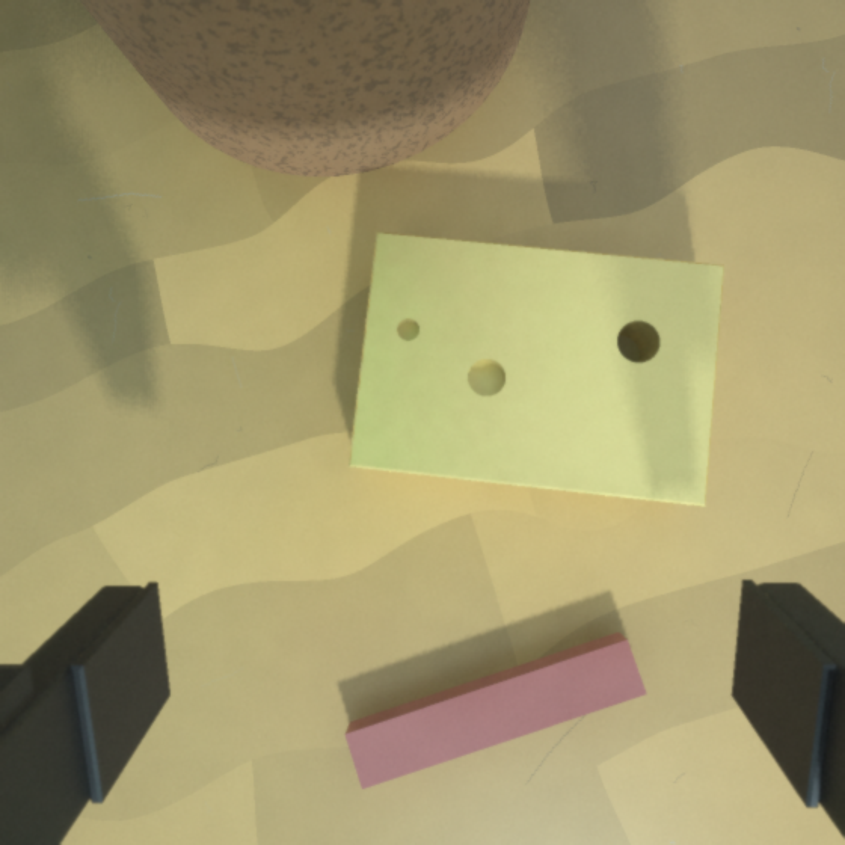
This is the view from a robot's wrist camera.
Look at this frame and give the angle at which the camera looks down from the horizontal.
85°
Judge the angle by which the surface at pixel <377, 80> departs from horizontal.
88°
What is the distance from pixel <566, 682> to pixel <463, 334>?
0.09 m
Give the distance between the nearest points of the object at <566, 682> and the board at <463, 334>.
0.03 m
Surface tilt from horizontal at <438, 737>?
0°
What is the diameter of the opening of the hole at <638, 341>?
0.01 m
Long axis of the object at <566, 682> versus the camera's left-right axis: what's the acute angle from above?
19°
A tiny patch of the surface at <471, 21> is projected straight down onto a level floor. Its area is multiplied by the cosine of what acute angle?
88°
